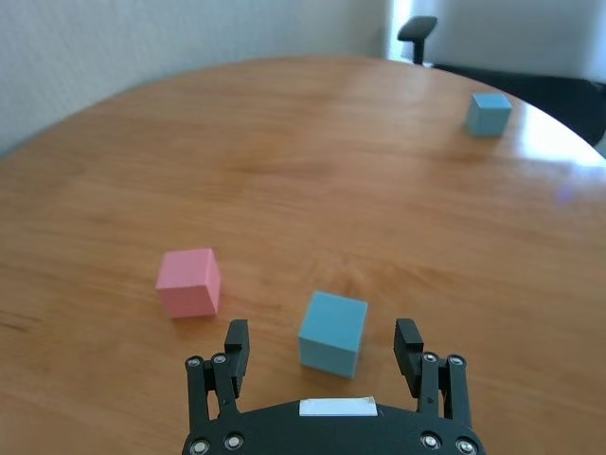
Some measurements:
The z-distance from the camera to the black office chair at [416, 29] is 111.5 cm.
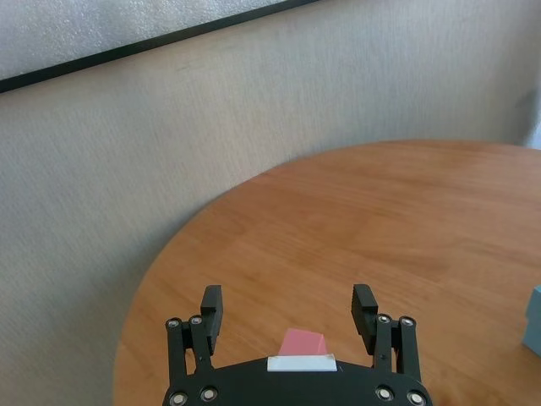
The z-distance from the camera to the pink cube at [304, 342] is 25.8 cm.
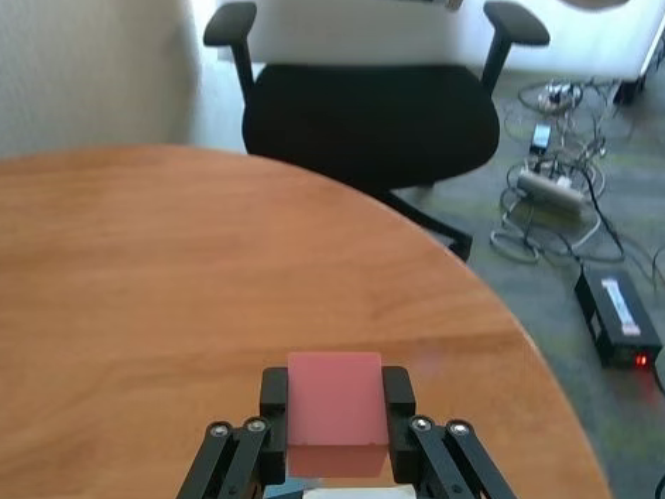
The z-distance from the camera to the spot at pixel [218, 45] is 108.0 cm.
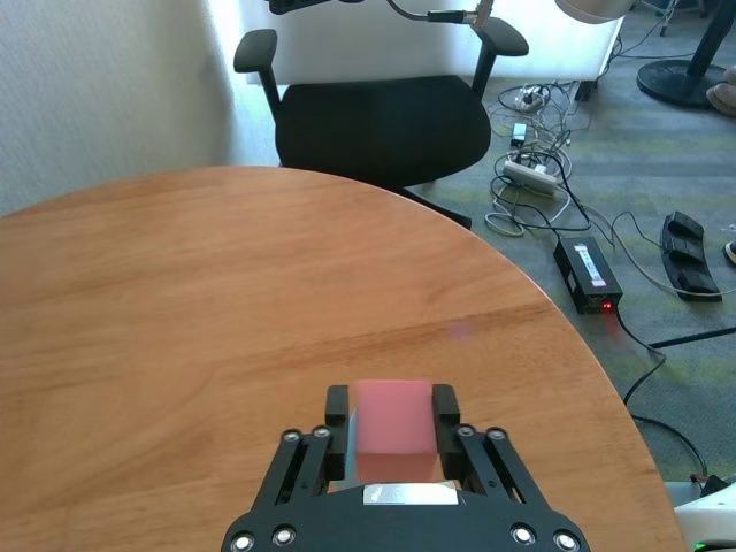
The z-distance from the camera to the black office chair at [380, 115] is 115.3 cm.
